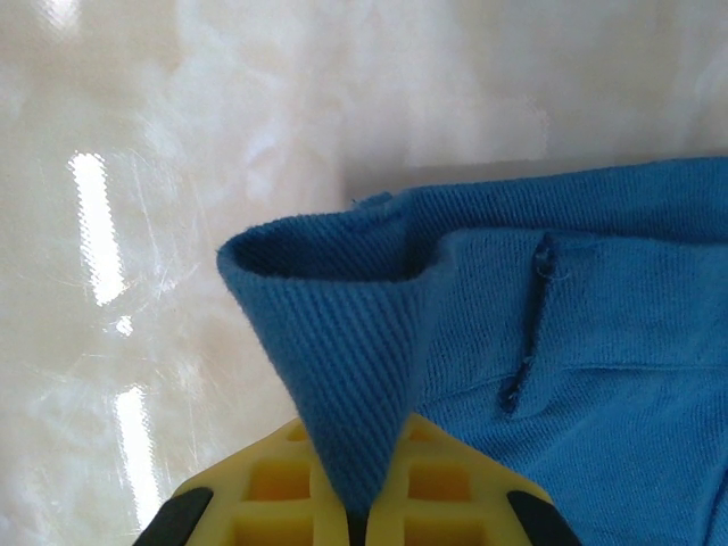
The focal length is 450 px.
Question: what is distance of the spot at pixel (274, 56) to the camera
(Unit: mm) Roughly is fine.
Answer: 106 millimetres.

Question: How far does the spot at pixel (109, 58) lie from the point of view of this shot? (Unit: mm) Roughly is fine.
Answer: 102 millimetres.

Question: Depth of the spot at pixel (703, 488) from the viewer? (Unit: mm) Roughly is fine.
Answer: 156 millimetres.

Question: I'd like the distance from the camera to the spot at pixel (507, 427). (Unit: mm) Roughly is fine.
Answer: 135 millimetres.

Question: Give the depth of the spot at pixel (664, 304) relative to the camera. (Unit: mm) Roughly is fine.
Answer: 132 millimetres.

